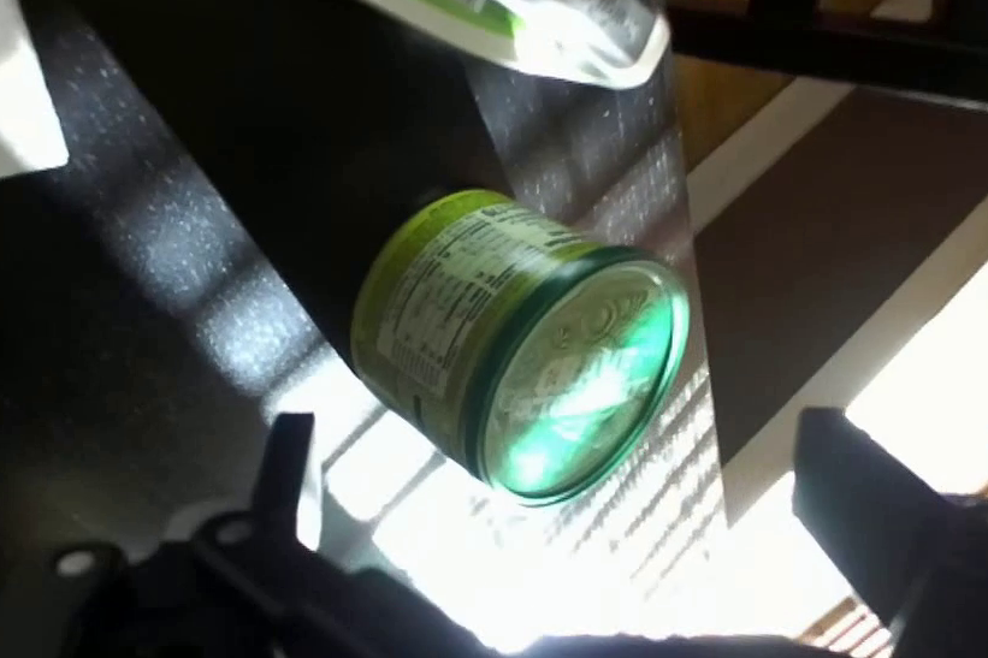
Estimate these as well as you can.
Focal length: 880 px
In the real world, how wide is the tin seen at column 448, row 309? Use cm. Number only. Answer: 10.4
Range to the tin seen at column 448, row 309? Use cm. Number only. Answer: 25.8
